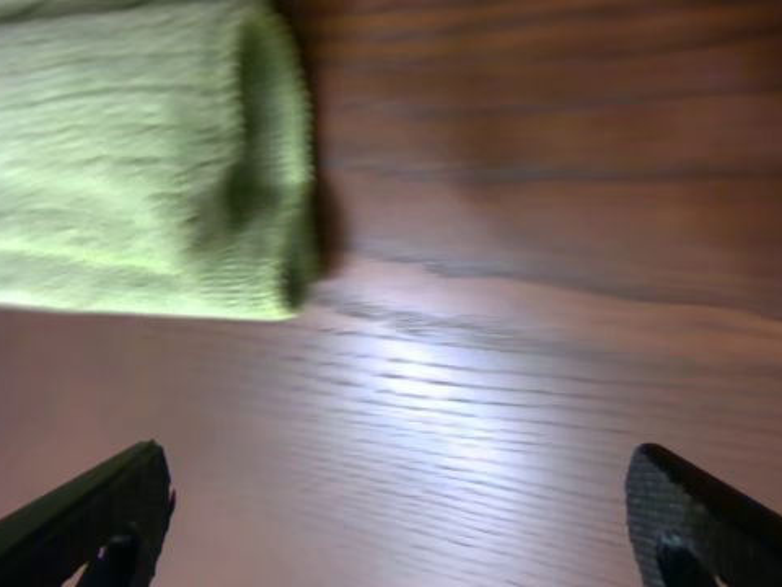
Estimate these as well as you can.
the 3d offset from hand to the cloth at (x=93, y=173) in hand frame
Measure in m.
It's 0.081 meters left, 0.041 meters up and 0.070 meters forward.
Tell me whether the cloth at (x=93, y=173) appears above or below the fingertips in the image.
The cloth at (x=93, y=173) appears above the fingertips in the image.
